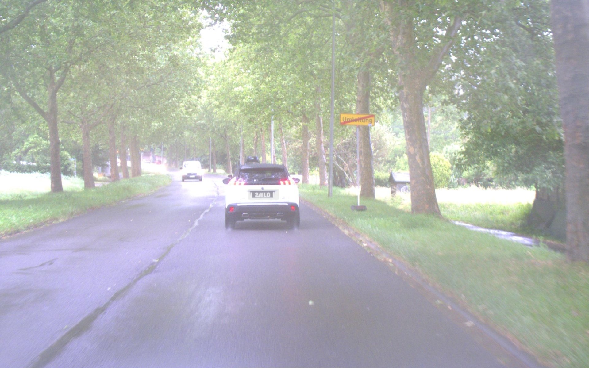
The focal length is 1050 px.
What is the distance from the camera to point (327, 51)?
52.2 metres

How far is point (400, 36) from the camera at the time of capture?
2993 centimetres

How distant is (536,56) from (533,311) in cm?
1596

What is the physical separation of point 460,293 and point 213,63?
53.5m

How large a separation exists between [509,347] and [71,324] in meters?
4.11

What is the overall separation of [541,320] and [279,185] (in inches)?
576

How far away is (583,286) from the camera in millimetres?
11821

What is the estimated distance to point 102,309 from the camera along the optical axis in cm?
1117

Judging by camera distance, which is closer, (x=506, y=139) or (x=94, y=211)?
(x=94, y=211)

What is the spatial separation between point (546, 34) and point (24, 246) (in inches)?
516

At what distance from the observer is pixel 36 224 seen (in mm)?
25005

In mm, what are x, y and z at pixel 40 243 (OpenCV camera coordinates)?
(-4972, 1228, 20690)

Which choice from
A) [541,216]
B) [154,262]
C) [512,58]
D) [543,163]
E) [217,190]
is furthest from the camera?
[541,216]

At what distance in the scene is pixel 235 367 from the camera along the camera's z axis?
26.2ft

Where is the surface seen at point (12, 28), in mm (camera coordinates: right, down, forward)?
(-9529, -5147, 35735)

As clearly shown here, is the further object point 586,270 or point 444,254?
point 444,254

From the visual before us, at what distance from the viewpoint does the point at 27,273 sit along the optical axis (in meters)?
15.1

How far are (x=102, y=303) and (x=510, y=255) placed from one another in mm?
6509

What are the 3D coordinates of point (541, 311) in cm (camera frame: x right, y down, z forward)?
(232, 122, 979)

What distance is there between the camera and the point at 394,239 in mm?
18289

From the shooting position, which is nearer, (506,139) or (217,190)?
(217,190)

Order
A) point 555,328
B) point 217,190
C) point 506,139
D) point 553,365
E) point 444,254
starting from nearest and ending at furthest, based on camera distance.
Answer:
point 553,365 → point 555,328 → point 444,254 → point 217,190 → point 506,139

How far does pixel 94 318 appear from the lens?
1042 cm
